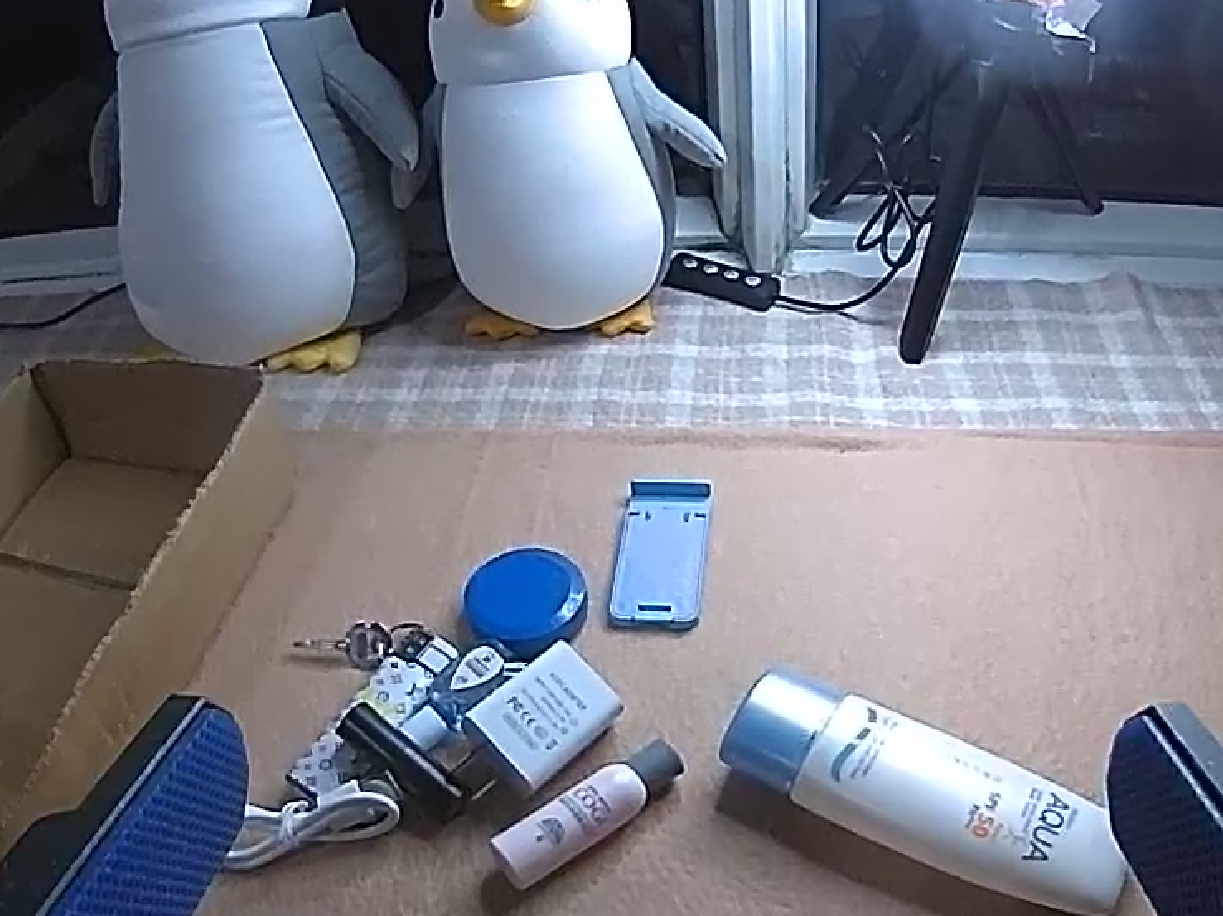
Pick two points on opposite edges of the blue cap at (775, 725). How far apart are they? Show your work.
Real size ~ 3.8 cm
Endpoints: (746, 778), (802, 680)
Size in pixels = sqrt((802 - 746)**2 + (778 - 680)**2) = 113 px
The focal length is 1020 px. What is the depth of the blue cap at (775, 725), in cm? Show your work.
Depth = focal length * real size / size in pixels = 1020 * 3.8 / 113 = 34.3 cm
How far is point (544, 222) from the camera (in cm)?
51.1
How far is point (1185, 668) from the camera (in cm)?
35.9
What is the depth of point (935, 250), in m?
0.51
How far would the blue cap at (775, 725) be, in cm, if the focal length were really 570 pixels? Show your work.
Depth = focal length * real size / size in pixels = 570 * 3.8 / 113 = 19.2 cm
